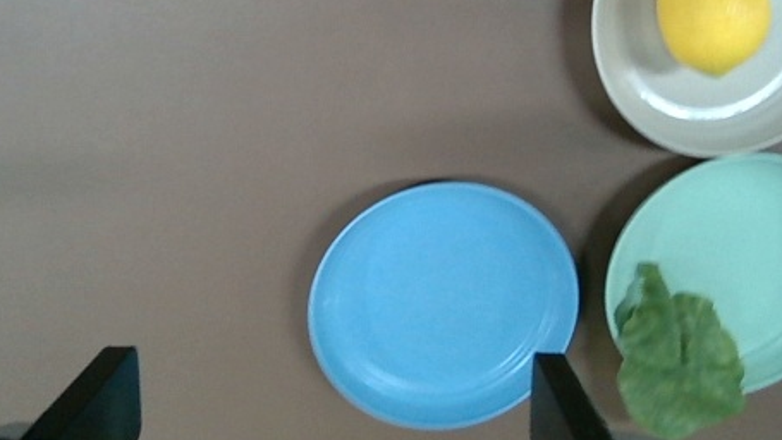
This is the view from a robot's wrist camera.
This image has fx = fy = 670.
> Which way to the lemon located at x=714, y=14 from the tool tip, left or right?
right
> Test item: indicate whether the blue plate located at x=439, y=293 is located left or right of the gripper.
right
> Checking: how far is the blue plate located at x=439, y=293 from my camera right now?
49.8 cm
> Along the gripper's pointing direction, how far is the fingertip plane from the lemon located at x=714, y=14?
25.0 cm
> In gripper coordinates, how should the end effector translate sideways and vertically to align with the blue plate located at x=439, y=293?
right by 5.5 cm and down by 8.7 cm
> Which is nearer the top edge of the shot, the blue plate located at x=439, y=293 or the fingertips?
the blue plate located at x=439, y=293
